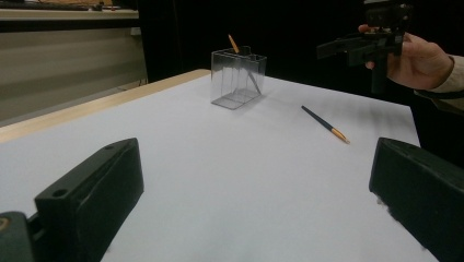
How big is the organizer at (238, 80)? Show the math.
Physical size ≈ 10.6 cm
Edges: (236, 108), (238, 53)
Size in pixels = √((238 − 236)² + (108 − 53)²) = 55 px
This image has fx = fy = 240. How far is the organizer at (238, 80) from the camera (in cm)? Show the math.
Distance from the camera = focal length × physical size / size in pixels = 240 × 10.6 / 55 = 46.3 cm
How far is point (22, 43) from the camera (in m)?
1.159
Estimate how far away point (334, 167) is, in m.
0.321
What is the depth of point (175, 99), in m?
0.487
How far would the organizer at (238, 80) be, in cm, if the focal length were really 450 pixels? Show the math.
Distance from the camera = focal length × physical size / size in pixels = 450 × 10.6 / 55 = 86.7 cm
